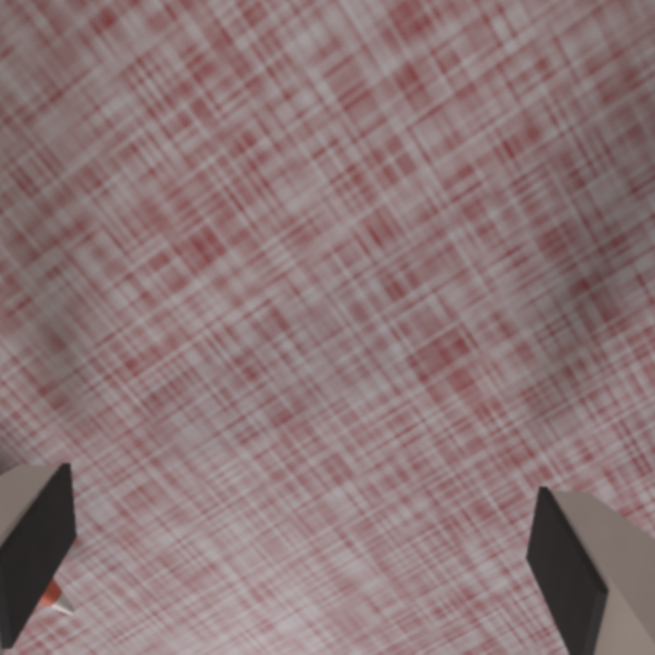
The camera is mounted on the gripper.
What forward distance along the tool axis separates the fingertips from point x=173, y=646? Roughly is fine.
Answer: 1 cm.
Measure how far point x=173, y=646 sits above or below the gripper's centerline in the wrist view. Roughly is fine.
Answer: Down by 4 cm.
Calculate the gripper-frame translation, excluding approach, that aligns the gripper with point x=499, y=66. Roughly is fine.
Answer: Right by 3 cm / up by 7 cm.
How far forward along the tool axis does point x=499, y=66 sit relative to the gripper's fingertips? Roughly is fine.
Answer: 1 cm.
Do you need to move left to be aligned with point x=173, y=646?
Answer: Yes.
